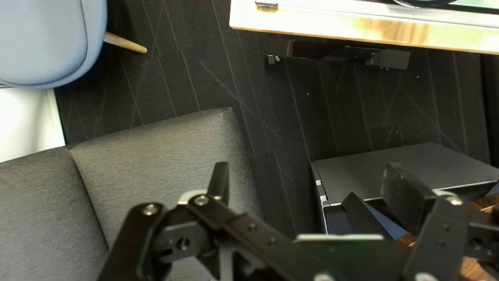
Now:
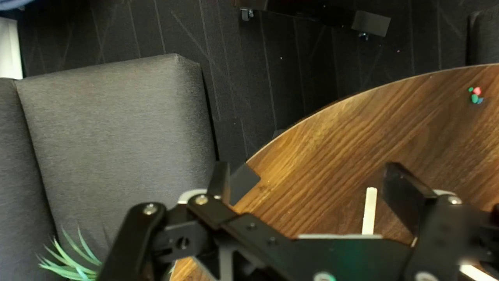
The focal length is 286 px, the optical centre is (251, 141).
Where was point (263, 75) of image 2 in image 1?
[292, 111]
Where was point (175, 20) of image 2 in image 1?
[204, 69]
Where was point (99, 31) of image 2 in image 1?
[132, 86]
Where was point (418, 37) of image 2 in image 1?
[435, 62]
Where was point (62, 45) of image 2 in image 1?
[97, 102]
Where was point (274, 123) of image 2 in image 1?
[306, 154]
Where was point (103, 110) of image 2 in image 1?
[160, 170]
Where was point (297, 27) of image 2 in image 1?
[320, 64]
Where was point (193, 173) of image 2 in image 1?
hidden
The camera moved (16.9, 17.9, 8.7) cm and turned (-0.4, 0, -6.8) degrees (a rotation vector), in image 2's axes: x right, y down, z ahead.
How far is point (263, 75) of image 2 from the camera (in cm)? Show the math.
Same point in image 1: (292, 111)
Lens distortion: small
With the camera's turn undone = (292, 111) rotated by (0.4, 0, 6.8) degrees = (295, 114)
Parallax in y = 114 - 75 = 39 px
Pixels from centre = 114 - 141 = -27 px
Depth = (focal length * move down - pixels from centre * move ahead) / parallax = (286 * 17.9 - (-27) * 8.7) / 39 = (5119.4 - (-234.9)) / 39 = 5354.3 / 39 = 137.3 cm
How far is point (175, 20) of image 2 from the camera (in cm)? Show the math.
Same point in image 1: (204, 69)
Lens distortion: small
With the camera's turn undone = (204, 69) rotated by (0.4, 0, 6.8) degrees = (213, 62)
Parallax in y = 62 - 20 = 42 px
Pixels from centre = 62 - 141 = -79 px
Depth = (focal length * move down - pixels from centre * move ahead) / parallax = (286 * 17.9 - (-79) * 8.7) / 42 = (5119.4 - (-687.3)) / 42 = 5806.7 / 42 = 138.3 cm
